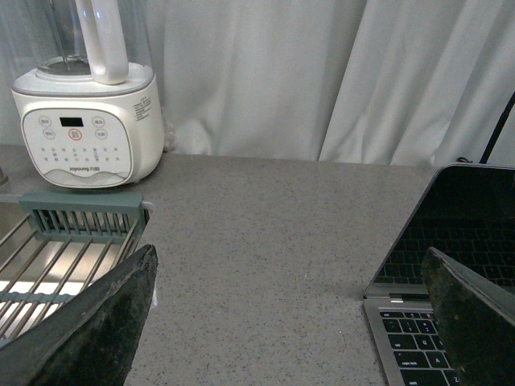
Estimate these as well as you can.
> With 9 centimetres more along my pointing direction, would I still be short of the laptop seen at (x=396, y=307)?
Yep.
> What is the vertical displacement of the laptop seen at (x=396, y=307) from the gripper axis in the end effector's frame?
Down: 23.9 centimetres.
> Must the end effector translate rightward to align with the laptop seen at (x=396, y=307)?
Yep.
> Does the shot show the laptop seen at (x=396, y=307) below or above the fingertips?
Below.
